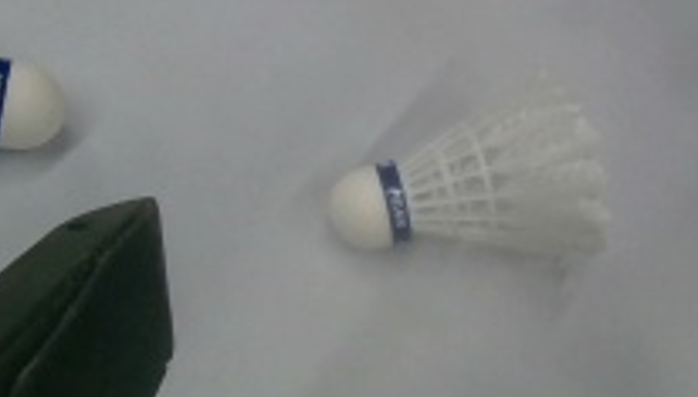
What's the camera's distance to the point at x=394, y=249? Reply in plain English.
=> It's 241 millimeters away.
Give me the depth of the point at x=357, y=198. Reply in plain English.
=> It's 221 millimeters away.
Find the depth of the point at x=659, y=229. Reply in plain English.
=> Roughly 266 millimeters from the viewpoint.
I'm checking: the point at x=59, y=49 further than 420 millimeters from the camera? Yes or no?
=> no
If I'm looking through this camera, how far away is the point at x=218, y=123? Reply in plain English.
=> That's 247 millimeters.
